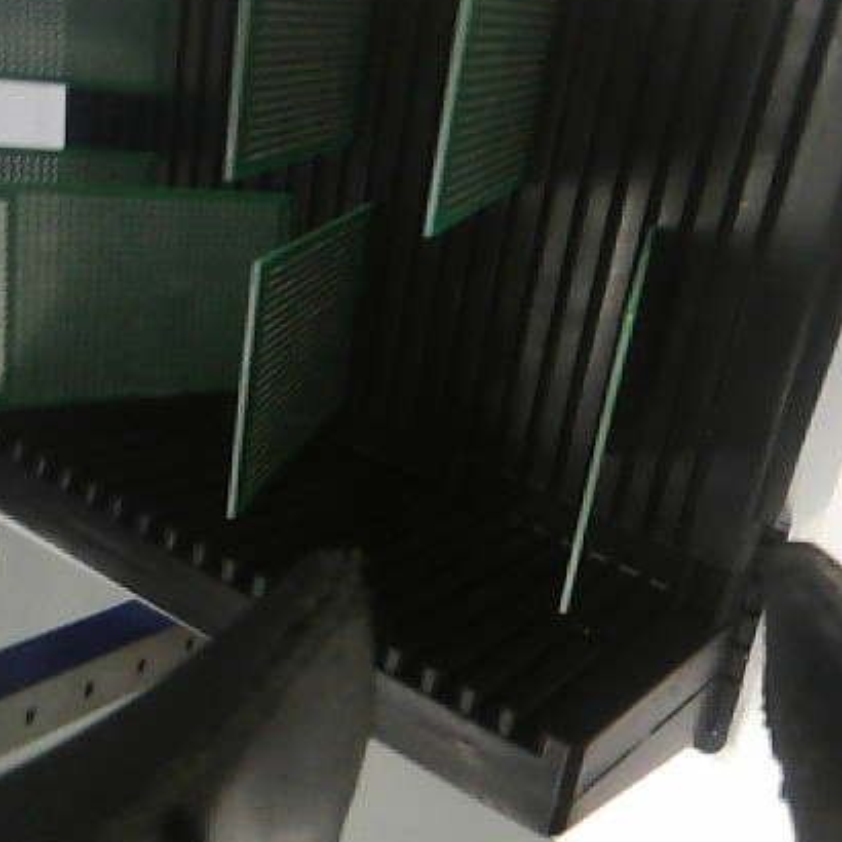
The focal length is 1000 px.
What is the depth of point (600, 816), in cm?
29.6
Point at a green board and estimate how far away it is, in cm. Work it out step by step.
Location: (120, 284)
Edges: (139, 189), (139, 397)
Span in pixels = 397 - 189 = 208 px
Real span ≈ 5.9 cm
Depth = focal length * real span / span in pixels = 1000 * 5.9 / 208 = 28.4 cm
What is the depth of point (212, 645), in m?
0.096
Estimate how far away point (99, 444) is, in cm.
25.7
